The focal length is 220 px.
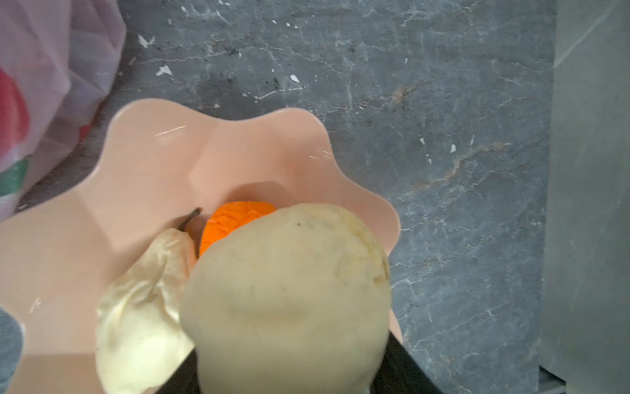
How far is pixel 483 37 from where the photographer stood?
11.13 inches

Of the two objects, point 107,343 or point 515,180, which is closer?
point 107,343

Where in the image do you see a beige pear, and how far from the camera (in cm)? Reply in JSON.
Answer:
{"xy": [143, 307], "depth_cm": 12.4}

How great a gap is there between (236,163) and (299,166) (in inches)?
1.89

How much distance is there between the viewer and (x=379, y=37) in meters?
0.239

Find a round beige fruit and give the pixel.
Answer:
[289, 299]

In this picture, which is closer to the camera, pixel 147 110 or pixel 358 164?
pixel 147 110

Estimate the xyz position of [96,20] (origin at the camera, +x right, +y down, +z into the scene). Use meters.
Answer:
(-0.157, -0.128, 0.169)

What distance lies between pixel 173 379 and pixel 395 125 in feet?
0.868

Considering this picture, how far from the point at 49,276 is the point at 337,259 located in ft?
0.533

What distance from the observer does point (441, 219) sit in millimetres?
269

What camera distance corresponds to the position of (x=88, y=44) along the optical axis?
0.551 ft

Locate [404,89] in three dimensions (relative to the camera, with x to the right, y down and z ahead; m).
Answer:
(0.118, -0.115, 0.250)

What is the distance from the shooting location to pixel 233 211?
154mm

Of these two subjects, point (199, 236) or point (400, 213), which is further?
point (400, 213)

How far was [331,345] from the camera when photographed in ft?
0.197

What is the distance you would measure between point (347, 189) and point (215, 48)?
0.162m

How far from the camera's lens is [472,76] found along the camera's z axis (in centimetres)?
27.8

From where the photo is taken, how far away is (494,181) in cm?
29.4
